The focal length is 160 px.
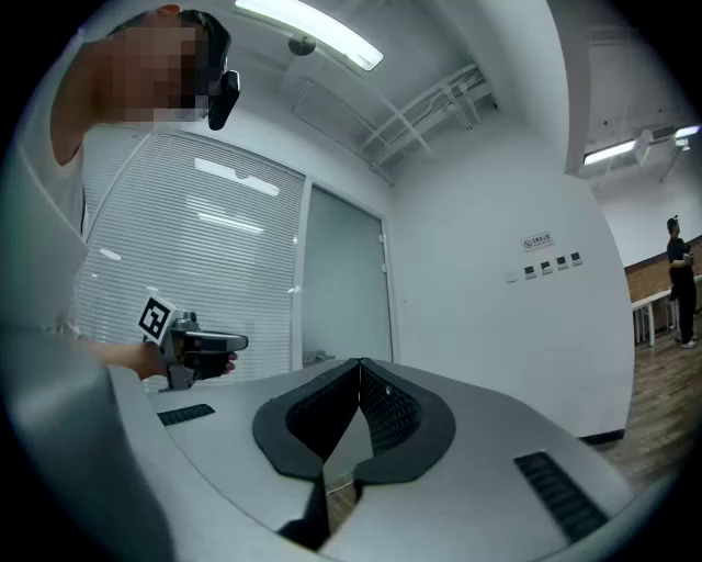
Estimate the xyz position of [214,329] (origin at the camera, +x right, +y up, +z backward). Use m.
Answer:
(-0.645, -0.239, -0.615)

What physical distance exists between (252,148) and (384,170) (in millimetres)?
1671

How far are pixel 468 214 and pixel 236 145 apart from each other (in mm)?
1906

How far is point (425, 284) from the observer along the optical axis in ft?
4.805

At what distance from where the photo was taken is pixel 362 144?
1.775 m

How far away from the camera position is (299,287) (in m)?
0.968

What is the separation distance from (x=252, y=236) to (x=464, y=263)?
5.052 ft

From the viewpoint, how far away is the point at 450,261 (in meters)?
1.315

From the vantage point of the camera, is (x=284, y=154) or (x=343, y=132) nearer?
(x=284, y=154)

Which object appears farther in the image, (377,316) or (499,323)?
(377,316)

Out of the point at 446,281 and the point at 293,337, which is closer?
the point at 293,337

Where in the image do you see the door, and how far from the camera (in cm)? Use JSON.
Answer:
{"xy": [346, 276], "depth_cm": 126.3}

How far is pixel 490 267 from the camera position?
1.046m

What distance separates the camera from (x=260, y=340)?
74.4 centimetres

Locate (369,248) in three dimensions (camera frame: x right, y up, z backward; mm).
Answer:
(146, 276, -1511)

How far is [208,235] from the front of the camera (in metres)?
0.672

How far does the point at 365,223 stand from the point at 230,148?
127.7cm

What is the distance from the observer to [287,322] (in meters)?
0.858
